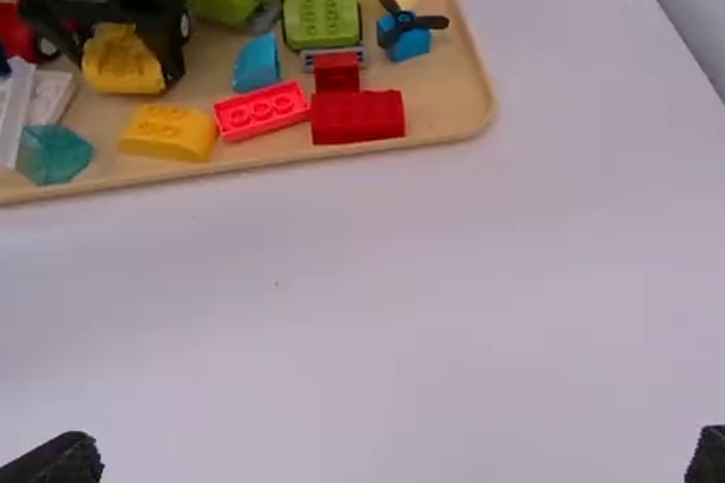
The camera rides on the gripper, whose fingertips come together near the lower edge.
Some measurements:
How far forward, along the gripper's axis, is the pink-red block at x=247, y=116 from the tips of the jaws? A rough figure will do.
14in.
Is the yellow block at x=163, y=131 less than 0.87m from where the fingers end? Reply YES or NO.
YES.
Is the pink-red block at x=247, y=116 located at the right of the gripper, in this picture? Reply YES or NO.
NO.
